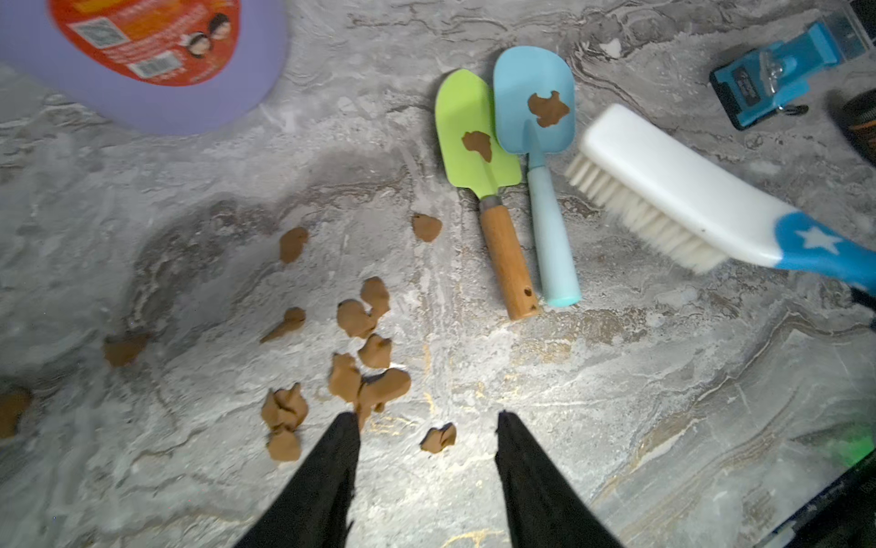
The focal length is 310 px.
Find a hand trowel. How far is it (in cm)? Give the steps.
Position in the image: (482, 168)
Opposite edges: (446, 78), (537, 302)
Span in pixels = √((537 - 446)² + (302 - 78)²) = 242 px
True span ≈ 18.0 cm
Depth = focal length · true span / span in pixels = 310 · 18.0 / 242 = 23.1 cm
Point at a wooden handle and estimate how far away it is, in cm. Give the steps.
Position in the image: (509, 265)
Opposite edges: (490, 206), (526, 317)
Span in pixels = √((526 - 490)² + (317 - 206)²) = 117 px
True span ≈ 8.0 cm
Depth = focal length · true span / span in pixels = 310 · 8.0 / 117 = 21.2 cm
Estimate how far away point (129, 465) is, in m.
0.199
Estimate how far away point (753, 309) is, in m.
0.270
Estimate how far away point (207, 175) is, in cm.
22.9
